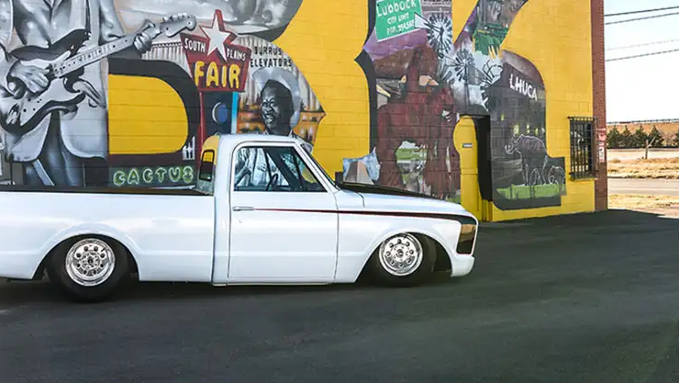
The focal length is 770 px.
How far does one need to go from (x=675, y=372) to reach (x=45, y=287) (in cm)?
661

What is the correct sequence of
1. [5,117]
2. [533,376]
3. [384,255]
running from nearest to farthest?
1. [533,376]
2. [384,255]
3. [5,117]

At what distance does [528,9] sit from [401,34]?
4.42 metres

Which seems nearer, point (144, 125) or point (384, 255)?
point (384, 255)

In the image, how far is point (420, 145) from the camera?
53.1 ft

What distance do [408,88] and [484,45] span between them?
2.62 m

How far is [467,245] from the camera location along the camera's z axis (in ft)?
29.8

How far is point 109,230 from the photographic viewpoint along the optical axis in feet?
25.7

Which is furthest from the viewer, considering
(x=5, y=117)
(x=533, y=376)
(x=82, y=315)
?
(x=5, y=117)

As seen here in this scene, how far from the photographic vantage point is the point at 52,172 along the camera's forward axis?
1153cm

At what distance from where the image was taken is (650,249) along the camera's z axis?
12.3 meters

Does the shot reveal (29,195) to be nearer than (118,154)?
Yes

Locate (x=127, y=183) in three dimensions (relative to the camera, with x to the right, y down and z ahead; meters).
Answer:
(-3.30, -0.13, 12.07)

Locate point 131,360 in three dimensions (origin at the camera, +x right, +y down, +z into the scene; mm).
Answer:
(-1542, 1250, 5817)

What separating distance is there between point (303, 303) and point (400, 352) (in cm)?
214

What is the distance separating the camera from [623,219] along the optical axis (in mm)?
18071

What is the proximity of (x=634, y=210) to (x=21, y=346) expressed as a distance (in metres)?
17.9

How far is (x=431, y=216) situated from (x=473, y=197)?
350 inches

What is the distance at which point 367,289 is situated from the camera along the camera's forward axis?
8.75 m

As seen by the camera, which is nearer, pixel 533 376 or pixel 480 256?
pixel 533 376

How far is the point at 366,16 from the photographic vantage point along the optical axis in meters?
15.1

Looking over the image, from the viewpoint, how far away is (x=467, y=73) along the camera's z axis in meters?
17.0

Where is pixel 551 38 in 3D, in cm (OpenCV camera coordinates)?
(530, -382, 1907)
